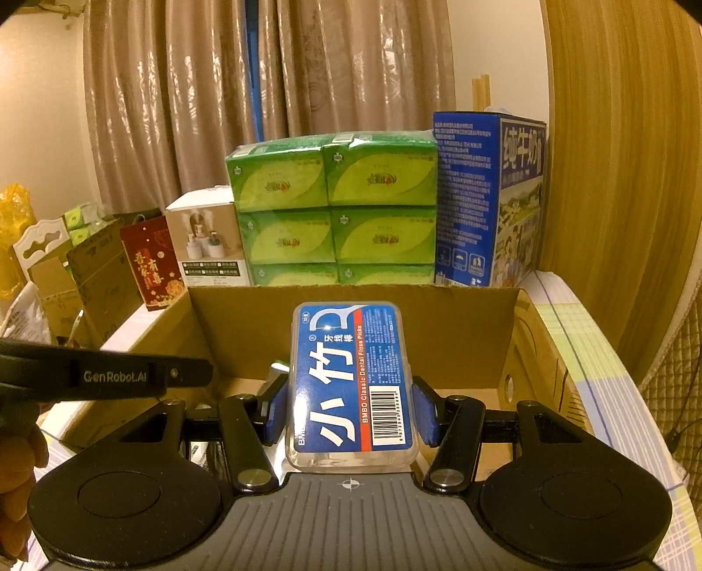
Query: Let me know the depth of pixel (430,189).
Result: 0.369 m
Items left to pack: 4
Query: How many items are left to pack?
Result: There are 4 items left to pack.
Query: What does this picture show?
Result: A black gripper holds a clear case with a blue label over an open cardboard box, with stacked green packs, other boxes and curtains behind it.
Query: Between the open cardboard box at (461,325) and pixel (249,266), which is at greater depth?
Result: pixel (249,266)
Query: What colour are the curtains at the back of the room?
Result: The curtains are a shiny brownish beige.
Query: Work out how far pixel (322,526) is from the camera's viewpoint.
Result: 0.044 m
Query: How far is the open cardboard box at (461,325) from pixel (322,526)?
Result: 0.273 m
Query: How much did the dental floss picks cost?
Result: The photo doesn't show what they cost, so I can't tell.
